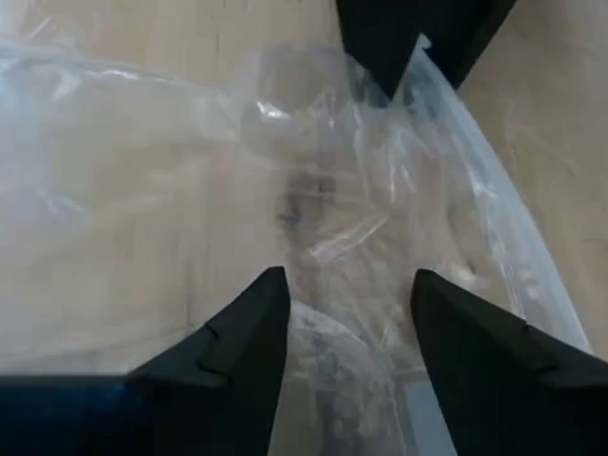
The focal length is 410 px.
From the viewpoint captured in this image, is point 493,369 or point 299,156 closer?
point 493,369

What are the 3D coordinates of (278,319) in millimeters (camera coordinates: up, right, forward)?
(-19, -5, 87)

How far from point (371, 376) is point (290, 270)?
1.29 inches

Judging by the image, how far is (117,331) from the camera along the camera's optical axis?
0.103 meters

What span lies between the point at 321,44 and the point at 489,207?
73mm

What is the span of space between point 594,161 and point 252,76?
4.04 inches

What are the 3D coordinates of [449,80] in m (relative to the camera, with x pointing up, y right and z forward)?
(0.044, 0.043, 0.119)

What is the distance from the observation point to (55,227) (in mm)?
111

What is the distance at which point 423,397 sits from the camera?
0.313 feet

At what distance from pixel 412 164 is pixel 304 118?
0.034 m

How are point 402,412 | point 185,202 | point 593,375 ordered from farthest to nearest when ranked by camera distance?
point 185,202 > point 402,412 > point 593,375

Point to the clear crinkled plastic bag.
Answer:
[100,228]

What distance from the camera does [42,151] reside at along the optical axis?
118 millimetres

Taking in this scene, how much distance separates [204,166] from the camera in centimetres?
11.8

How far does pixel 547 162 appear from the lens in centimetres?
11.0

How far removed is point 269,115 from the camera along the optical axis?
0.401ft

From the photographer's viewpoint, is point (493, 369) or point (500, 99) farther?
point (500, 99)

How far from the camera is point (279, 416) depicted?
0.311 ft
